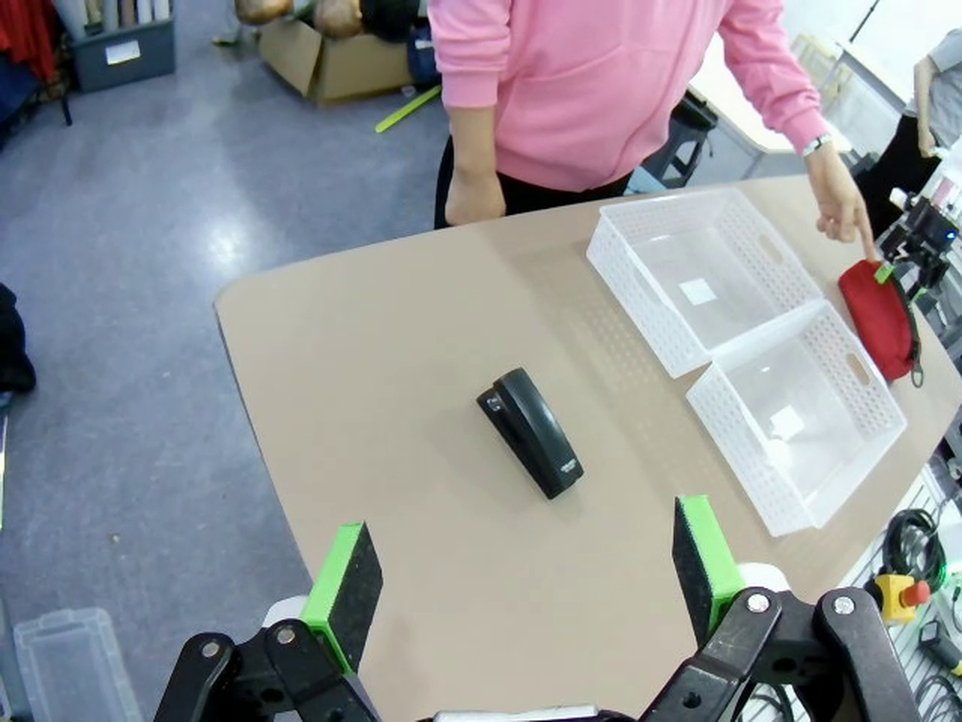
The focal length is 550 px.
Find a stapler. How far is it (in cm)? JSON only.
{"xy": [531, 433], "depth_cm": 46.6}
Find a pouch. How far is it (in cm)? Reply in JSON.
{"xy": [880, 316], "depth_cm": 72.8}
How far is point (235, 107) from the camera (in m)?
1.999
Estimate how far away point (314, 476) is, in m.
0.444
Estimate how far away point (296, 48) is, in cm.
186.1
